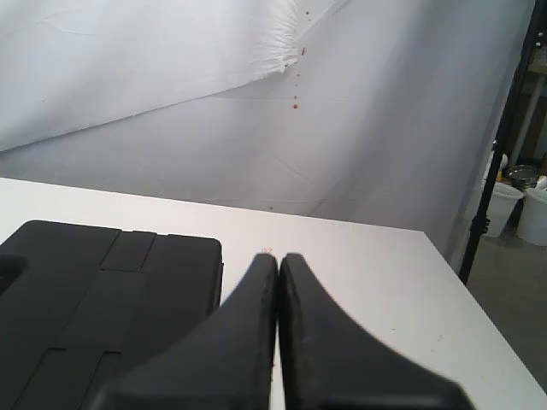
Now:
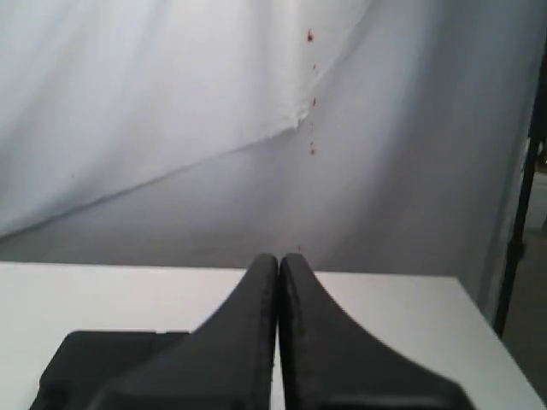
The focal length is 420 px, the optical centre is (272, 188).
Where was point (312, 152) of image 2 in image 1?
[295, 106]
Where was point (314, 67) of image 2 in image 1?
[307, 15]
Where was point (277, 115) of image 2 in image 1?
[264, 61]
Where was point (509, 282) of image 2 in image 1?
[473, 255]
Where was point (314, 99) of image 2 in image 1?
[304, 48]
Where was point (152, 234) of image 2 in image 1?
[122, 174]
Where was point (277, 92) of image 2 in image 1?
[266, 36]
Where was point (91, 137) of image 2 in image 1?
[66, 62]
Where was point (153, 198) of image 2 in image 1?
[127, 136]
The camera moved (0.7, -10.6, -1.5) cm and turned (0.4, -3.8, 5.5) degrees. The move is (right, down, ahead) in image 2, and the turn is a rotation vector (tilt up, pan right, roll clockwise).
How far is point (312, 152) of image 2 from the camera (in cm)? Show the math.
Match in image 1: (295, 106)
Lens distortion: small
Corrected for the turn = (295, 106) rotated by (-0.4, 3.8, -5.5) degrees = (315, 105)
Parallax in y = 105 - 152 = -47 px
Pixels from centre = 105 - 188 = -83 px
Depth = (focal length * move down - pixels from centre * move ahead) / parallax = (420 * (-10.6) - (-83) * (-1.5)) / (-47) = (-4452 - 124.5) / (-47) = -4576.5 / (-47) = 97.4 cm
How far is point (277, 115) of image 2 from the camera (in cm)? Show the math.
Match in image 1: (264, 61)
Lens distortion: small
Corrected for the turn = (264, 61) rotated by (-0.4, 3.8, -5.5) degrees = (280, 64)
Parallax in y = 64 - 115 = -51 px
Pixels from centre = 64 - 188 = -124 px
Depth = (focal length * move down - pixels from centre * move ahead) / parallax = (420 * (-10.6) - (-124) * (-1.5)) / (-51) = (-4452 - 186) / (-51) = -4638 / (-51) = 90.9 cm
